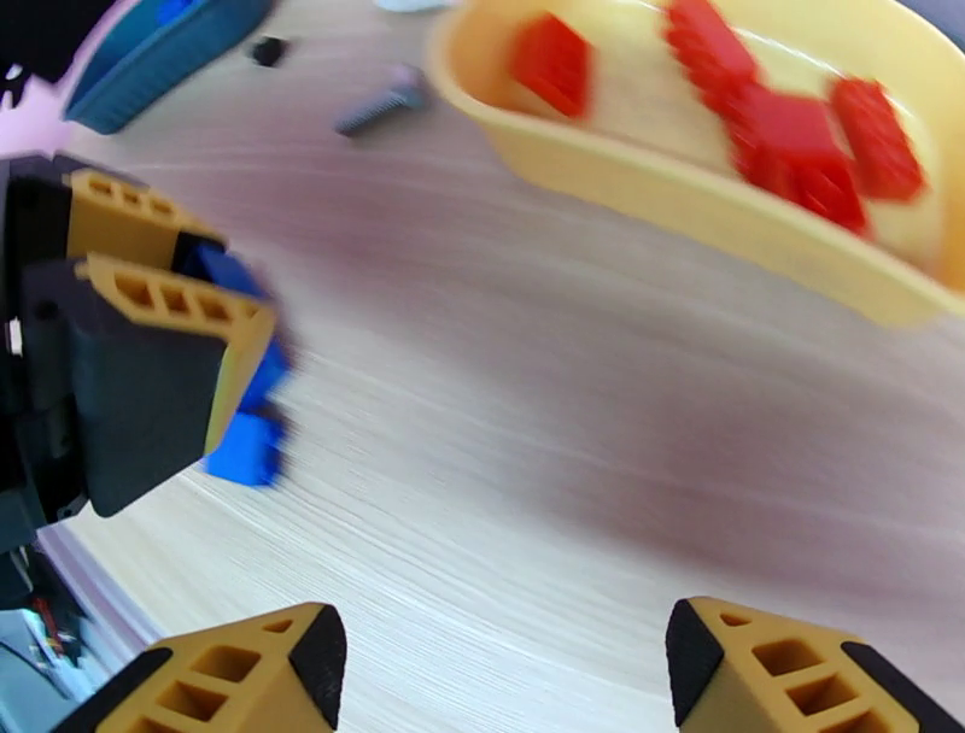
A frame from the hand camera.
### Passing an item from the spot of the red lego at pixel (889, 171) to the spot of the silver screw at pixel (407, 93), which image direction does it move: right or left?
left

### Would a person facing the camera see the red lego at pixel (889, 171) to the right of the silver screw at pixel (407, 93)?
no

